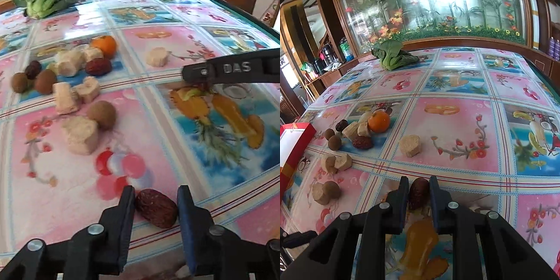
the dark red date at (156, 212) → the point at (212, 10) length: 49 cm
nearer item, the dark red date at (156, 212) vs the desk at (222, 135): the dark red date
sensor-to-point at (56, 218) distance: 12 cm
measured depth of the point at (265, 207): 12 cm
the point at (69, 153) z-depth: 15 cm
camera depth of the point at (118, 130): 16 cm
